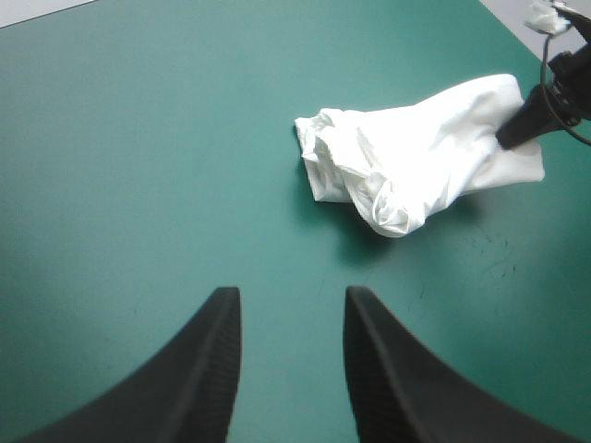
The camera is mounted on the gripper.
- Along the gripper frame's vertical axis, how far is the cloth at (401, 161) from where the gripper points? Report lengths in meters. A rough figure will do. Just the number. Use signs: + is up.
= -0.06
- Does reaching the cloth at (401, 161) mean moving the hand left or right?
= right
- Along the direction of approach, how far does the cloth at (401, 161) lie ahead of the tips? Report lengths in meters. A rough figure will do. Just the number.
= 0.36
